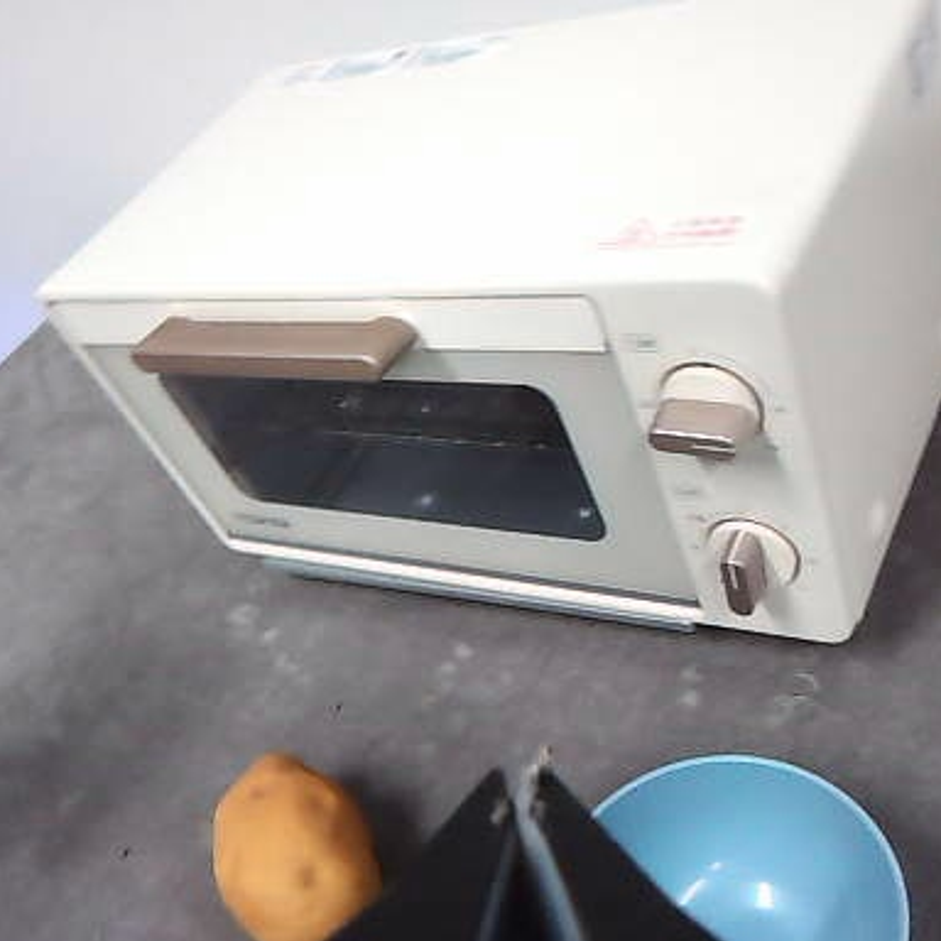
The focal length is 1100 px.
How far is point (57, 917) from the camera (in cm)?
52.5
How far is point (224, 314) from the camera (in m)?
0.457
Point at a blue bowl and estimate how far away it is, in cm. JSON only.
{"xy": [765, 876], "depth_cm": 41.1}
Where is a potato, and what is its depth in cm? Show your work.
Location: (295, 851)
Endpoints: (233, 912), (351, 794)
Size in the image = √((351 - 233)² + (912 - 794)²) = 167 px
True size ≈ 6.4 cm
Depth = focal length · true size / size in the image = 1100 · 6.4 / 167 = 42.2 cm
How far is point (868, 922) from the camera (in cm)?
36.7
